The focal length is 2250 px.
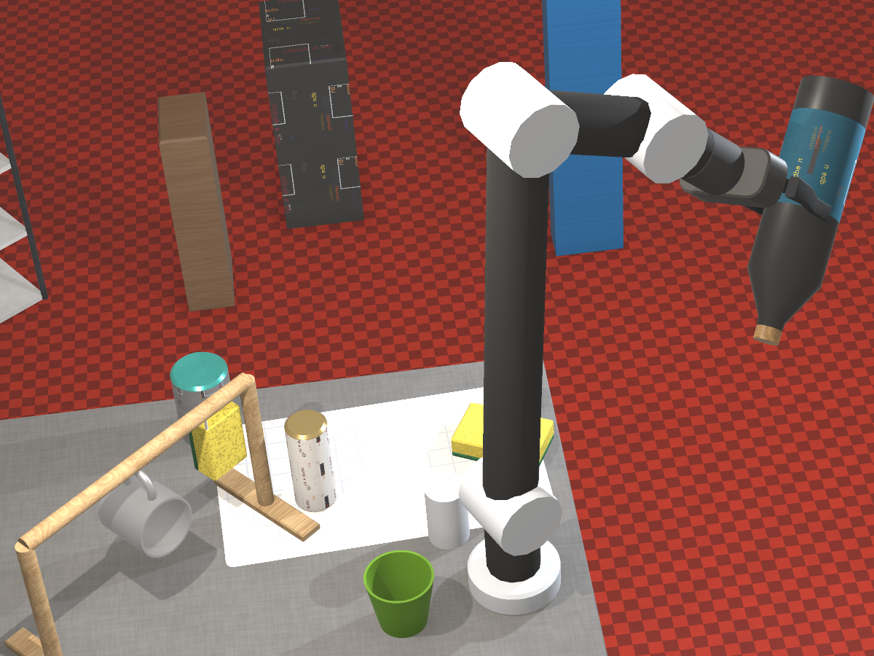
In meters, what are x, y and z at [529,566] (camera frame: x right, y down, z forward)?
(0.110, 0.282, 2.662)

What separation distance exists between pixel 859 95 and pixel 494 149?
55.1cm

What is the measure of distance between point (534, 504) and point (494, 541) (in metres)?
0.087

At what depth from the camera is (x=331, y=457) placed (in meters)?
2.790

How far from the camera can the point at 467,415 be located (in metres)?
2.898

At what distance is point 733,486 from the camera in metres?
3.912

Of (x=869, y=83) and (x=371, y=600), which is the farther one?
(x=869, y=83)

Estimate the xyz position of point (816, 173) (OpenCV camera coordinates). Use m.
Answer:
(0.436, -0.177, 2.583)

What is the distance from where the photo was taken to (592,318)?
4.266 metres

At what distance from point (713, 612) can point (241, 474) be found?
1.126 m

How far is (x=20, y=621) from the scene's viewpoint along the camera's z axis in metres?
2.722

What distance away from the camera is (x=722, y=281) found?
14.176 ft

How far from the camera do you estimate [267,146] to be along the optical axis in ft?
15.548

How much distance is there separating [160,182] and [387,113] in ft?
1.677

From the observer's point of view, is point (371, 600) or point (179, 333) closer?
point (371, 600)

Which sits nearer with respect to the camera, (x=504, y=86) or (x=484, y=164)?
(x=504, y=86)

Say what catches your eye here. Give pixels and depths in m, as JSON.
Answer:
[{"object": "cup", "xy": [400, 591], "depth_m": 2.694}, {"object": "cylinder", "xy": [446, 511], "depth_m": 2.720}]

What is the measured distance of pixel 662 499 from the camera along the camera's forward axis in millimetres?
3900
